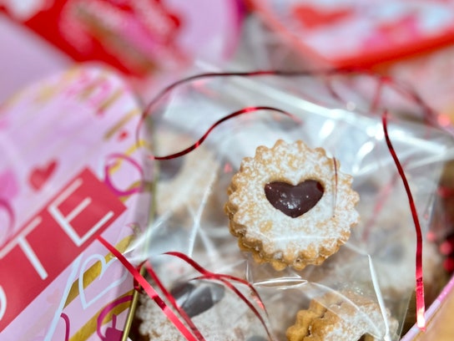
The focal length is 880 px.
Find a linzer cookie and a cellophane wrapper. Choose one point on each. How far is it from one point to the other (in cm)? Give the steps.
Linzer cookie: pixel (291, 205), depth ≈ 30.8 cm
Cellophane wrapper: pixel (259, 292), depth ≈ 32.1 cm
Offset in the image plane ≈ 3.3 cm
Depth offset = 32.1 − 30.8 = 1.3 cm
Total distance = √(offset in the image plane² + depth offset²) = √(3.3² + 1.3²) = 3.5 cm
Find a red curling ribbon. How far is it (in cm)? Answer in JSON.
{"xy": [416, 226], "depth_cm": 32.4}
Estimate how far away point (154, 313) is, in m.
0.315
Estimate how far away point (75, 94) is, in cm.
37.9
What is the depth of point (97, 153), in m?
0.348
